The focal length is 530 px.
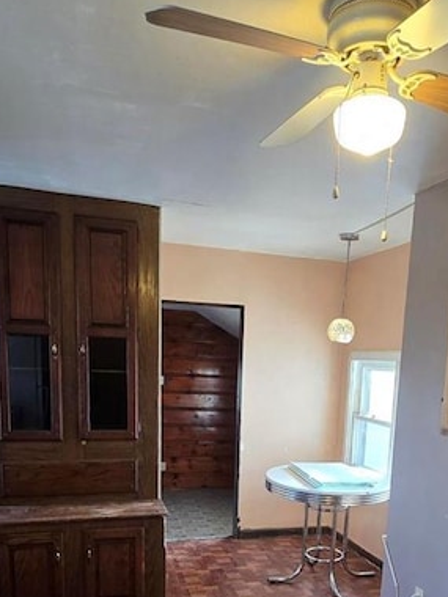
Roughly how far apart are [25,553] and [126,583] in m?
0.56

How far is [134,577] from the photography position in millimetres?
2796

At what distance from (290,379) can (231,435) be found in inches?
74.0

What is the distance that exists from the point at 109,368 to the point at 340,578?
89.5 inches

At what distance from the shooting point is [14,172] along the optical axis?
289cm

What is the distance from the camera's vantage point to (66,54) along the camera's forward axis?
69.3 inches

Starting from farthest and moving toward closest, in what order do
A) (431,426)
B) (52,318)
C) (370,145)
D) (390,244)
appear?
(390,244) > (52,318) > (431,426) > (370,145)

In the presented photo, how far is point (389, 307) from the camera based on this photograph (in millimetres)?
4044

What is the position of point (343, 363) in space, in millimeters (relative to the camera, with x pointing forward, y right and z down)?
(4685, 1076, 611)

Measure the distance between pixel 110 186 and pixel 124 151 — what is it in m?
0.54

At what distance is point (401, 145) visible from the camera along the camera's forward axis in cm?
221

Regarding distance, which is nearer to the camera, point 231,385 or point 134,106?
point 134,106

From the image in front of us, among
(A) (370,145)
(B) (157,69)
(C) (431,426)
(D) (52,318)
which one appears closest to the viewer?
(A) (370,145)

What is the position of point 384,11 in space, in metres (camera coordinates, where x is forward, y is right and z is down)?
(1.33, 0.36, -0.59)

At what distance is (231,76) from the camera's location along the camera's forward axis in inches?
69.8

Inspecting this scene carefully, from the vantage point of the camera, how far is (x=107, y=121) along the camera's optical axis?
2.20 m

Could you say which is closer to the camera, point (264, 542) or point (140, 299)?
point (140, 299)

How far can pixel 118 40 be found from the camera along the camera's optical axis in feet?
5.47

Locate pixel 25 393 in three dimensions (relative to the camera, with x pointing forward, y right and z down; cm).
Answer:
(306, -109, 56)

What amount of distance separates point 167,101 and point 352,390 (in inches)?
123

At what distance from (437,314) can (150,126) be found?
4.76 feet

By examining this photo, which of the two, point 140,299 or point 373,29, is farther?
point 140,299

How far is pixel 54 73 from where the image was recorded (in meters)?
1.88
